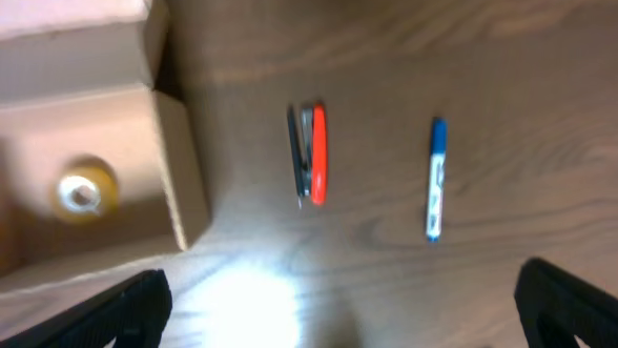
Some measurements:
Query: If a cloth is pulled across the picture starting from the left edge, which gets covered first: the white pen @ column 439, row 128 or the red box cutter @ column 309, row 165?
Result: the red box cutter
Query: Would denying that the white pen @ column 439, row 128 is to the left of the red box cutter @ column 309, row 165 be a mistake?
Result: no
